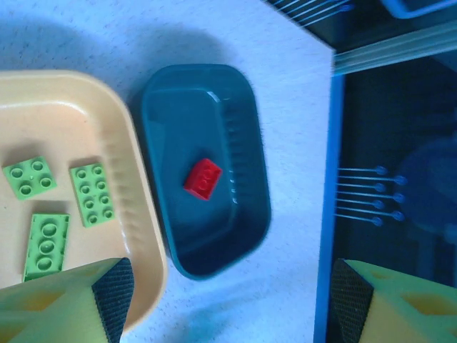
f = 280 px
If the orange tray at (64, 121) were pushed to the left in the image, would it end up nearer the photo's centre?
(a) no (b) yes
(a) no
If the orange tray at (64, 121) were pushed to the right in the image, would it end up nearer the photo's centre?
(a) yes (b) no
(a) yes
